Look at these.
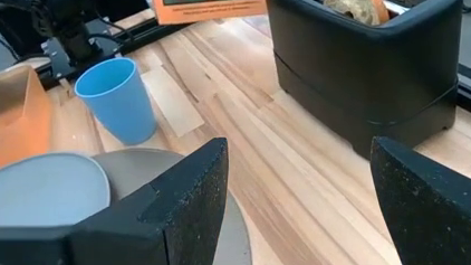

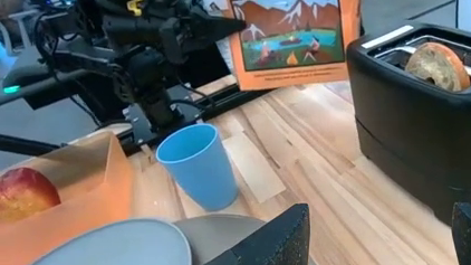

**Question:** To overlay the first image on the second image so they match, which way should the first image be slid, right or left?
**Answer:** right

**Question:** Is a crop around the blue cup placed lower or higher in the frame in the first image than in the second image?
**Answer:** higher

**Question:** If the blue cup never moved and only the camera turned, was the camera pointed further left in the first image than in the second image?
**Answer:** no

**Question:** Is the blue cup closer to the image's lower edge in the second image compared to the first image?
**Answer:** yes

